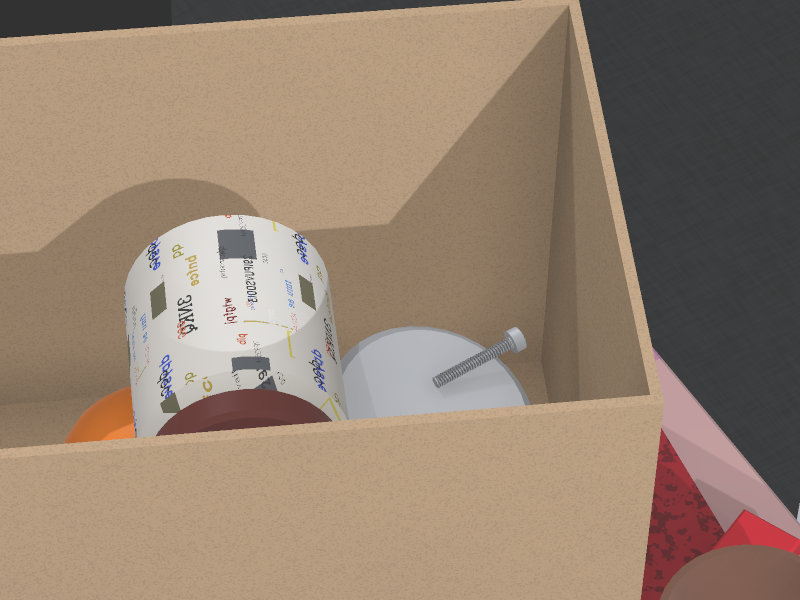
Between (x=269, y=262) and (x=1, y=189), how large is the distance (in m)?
0.125

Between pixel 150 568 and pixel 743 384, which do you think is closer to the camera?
pixel 150 568

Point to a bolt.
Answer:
(484, 356)

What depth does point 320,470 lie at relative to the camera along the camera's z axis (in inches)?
51.47

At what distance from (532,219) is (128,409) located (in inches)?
7.29

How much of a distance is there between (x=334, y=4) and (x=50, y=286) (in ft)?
4.628

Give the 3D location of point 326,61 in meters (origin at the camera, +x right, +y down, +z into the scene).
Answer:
(-0.028, -0.092, 1.433)

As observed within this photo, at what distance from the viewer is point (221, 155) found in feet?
4.814

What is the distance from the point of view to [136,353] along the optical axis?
140.6cm

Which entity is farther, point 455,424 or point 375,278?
point 375,278

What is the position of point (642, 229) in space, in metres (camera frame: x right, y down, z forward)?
(0.180, -0.052, 2.762)

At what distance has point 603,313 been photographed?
1.400 meters

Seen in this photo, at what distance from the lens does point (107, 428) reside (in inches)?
57.76

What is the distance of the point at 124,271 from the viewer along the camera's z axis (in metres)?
1.514

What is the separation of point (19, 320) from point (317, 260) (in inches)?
6.13

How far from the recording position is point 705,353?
105.81 inches

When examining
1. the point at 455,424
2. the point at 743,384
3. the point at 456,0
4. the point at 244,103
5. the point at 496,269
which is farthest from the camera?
the point at 456,0

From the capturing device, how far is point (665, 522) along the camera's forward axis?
5.059ft
